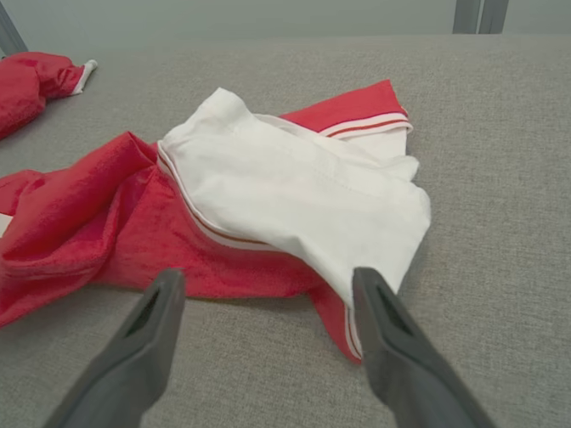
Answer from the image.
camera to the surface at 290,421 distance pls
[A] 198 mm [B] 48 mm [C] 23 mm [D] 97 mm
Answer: A
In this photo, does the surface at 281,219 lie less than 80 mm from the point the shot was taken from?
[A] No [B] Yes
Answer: A
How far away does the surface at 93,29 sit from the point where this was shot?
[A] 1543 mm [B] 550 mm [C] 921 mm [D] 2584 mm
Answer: C
